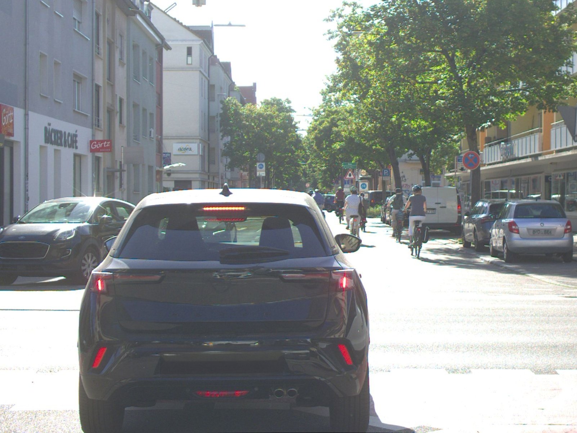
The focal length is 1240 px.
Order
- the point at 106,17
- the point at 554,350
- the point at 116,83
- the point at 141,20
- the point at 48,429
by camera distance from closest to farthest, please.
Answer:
1. the point at 48,429
2. the point at 554,350
3. the point at 106,17
4. the point at 116,83
5. the point at 141,20

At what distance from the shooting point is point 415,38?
127ft

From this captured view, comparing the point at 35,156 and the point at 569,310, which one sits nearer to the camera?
the point at 569,310

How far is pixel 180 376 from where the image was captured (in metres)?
6.75

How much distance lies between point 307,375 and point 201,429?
40.2 inches

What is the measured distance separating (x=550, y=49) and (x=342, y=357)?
112ft

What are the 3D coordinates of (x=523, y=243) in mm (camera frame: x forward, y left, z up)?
(29214, -5576, -624)

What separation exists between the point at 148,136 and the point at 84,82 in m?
17.8

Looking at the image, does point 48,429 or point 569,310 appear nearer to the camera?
point 48,429

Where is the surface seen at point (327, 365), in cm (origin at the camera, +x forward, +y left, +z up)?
(715, -23, -86)

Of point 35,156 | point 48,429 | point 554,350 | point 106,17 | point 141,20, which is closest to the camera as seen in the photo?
point 48,429

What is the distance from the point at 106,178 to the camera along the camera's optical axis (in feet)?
154

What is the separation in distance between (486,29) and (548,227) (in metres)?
8.71

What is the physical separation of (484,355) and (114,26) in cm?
4103

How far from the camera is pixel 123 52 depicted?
52923 millimetres

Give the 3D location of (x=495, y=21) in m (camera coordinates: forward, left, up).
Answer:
(36.01, -6.05, 5.65)

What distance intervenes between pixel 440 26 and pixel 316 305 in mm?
30785

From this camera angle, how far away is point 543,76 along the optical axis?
3746 cm

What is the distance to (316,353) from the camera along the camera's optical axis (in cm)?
703

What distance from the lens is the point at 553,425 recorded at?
8234mm

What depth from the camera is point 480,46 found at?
118 ft

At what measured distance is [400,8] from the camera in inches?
1539

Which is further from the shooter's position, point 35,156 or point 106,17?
point 106,17
